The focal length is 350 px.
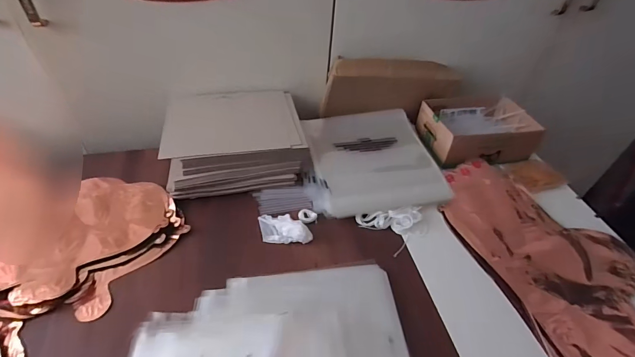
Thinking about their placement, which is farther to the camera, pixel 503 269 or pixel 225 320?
pixel 503 269

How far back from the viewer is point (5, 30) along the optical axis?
508 mm

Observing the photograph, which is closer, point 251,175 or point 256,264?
point 256,264

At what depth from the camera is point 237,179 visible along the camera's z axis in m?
0.55

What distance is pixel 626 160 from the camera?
4.788ft

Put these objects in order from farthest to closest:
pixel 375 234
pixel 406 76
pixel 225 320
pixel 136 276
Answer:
pixel 406 76
pixel 375 234
pixel 136 276
pixel 225 320

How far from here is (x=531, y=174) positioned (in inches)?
23.40

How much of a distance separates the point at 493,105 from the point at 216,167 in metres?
0.55

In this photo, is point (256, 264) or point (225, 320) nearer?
point (225, 320)

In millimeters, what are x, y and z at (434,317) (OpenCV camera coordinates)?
(146, 173, 432)

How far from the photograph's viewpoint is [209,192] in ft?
1.77

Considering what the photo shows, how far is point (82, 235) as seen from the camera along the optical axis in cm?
47.9

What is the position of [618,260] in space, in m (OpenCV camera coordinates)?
(0.436, 0.119, 0.503)

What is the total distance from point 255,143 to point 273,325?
0.28 metres

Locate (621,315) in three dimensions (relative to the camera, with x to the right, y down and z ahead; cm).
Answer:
(39.3, 17.7, 44.9)

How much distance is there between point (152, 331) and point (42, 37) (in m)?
0.46

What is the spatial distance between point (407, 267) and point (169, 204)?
1.177ft

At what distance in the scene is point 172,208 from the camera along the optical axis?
20.41 inches

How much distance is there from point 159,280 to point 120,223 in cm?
11.3

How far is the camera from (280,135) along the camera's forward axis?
0.57 meters

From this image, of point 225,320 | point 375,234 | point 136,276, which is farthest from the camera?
point 375,234

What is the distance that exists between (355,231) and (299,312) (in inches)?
6.39

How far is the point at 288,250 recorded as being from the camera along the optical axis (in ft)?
1.60
